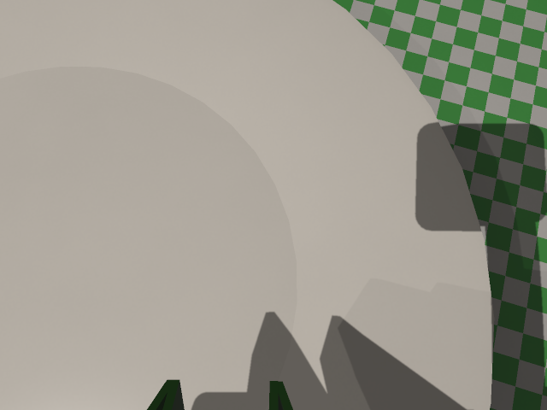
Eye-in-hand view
Guess how far the plate @ column 229, row 214 is from the lens.
1) 10 centimetres 2) 15 centimetres
2
I'm wondering how far the plate @ column 229, row 214 is from pixel column 90, row 213. No need to be exact.
4 centimetres
Pixel column 211, row 258 — depth?
1) 10 centimetres 2) 15 centimetres 3) 7 centimetres
2
